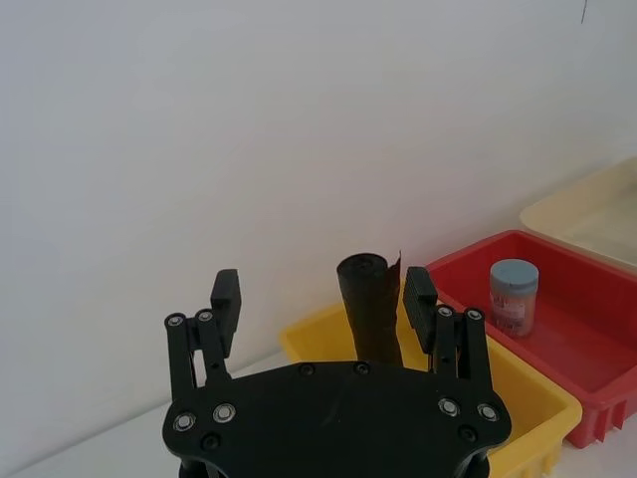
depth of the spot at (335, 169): 17.2 in
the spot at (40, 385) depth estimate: 14.8 in
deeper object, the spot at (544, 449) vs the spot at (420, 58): the spot at (420, 58)
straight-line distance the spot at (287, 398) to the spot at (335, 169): 13.6 in
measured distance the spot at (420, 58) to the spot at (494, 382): 13.6 in
